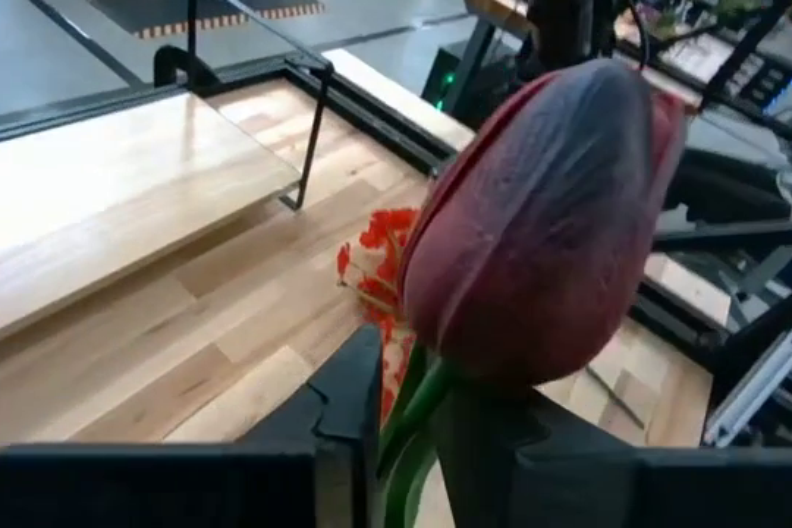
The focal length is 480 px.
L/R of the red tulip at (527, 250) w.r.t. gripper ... right
